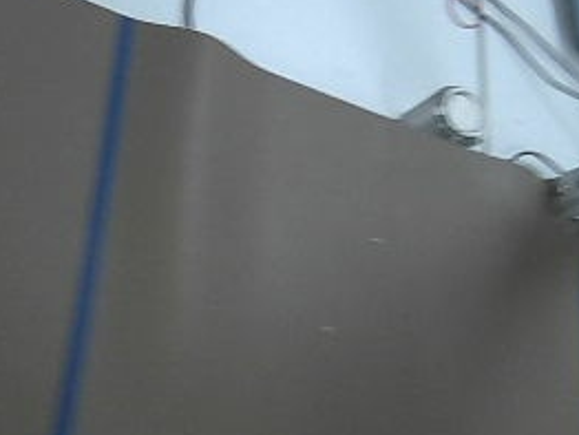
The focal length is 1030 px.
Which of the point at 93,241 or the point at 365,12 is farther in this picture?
the point at 365,12

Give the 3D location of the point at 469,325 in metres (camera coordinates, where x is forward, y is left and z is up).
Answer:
(0.654, -0.114, -0.069)

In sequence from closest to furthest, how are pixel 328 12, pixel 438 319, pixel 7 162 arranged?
pixel 7 162 < pixel 438 319 < pixel 328 12

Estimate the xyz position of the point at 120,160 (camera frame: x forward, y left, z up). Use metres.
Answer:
(0.547, 0.090, 0.031)

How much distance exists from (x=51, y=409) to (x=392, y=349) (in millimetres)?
216

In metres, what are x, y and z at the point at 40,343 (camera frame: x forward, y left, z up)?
(0.495, 0.121, -0.061)

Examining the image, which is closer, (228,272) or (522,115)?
(228,272)

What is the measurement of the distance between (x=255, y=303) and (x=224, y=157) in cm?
8.5

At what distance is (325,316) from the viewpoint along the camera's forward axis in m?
0.59

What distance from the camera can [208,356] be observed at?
21.45 inches

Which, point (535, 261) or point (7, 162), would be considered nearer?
point (7, 162)

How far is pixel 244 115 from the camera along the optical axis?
60.1 cm

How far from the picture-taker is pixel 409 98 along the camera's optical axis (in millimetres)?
804

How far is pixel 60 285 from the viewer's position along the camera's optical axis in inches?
20.05

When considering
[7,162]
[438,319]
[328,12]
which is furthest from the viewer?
[328,12]

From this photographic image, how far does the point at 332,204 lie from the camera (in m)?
0.63

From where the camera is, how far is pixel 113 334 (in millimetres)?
517

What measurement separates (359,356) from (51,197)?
201 mm

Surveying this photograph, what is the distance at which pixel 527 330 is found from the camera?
0.68 m

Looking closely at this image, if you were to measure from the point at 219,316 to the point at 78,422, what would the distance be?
0.327 ft

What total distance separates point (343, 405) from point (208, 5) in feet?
1.04

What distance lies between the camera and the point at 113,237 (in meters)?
0.53

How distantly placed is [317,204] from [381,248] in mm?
51
